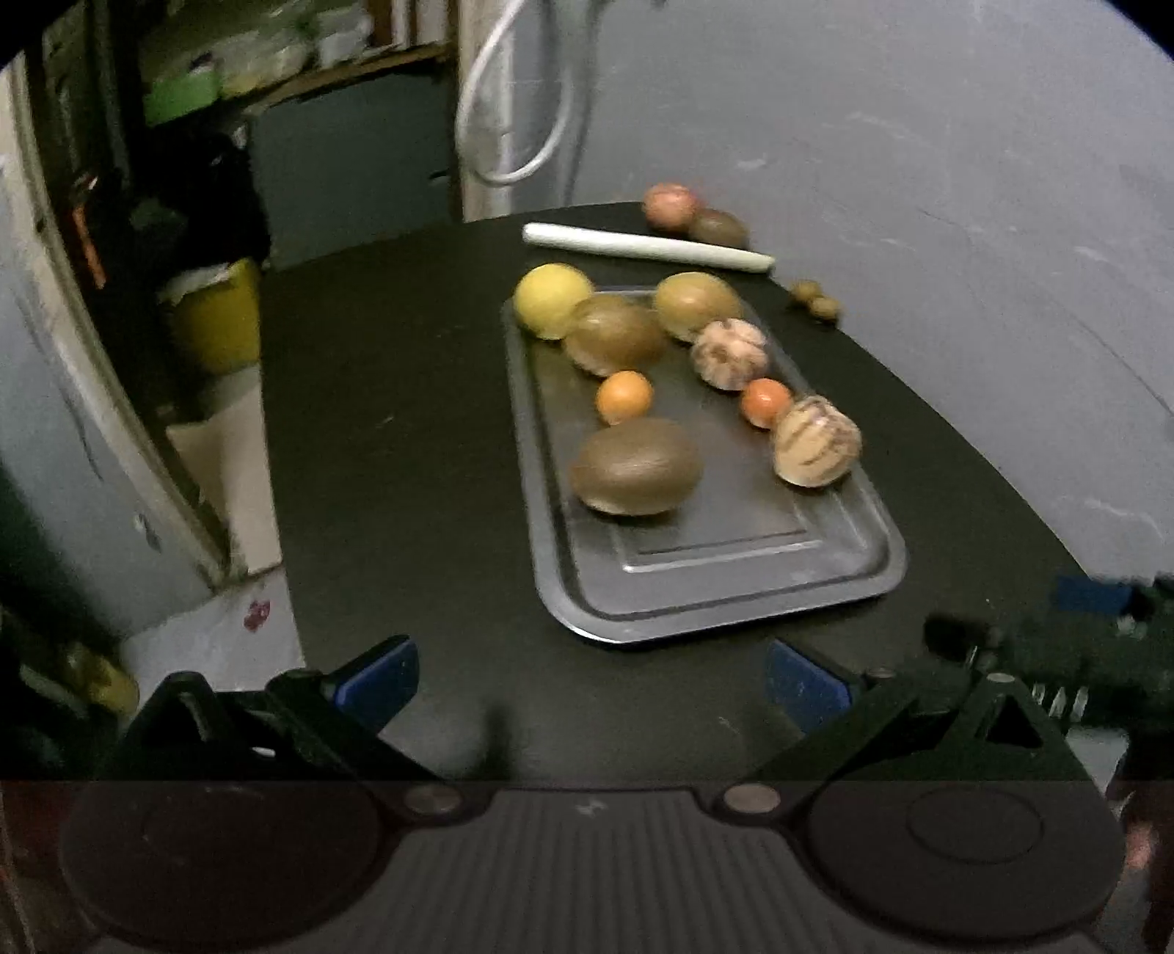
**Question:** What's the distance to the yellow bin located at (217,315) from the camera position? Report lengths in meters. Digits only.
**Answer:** 1.304

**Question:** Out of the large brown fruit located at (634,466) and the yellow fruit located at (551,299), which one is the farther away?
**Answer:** yellow fruit

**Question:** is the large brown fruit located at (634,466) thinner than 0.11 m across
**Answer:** yes

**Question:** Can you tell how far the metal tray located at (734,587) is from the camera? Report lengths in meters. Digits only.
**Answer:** 0.278

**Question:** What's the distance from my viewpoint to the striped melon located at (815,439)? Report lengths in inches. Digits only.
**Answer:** 11.6

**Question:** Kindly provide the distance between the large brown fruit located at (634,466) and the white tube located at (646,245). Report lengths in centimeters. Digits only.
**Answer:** 32.9

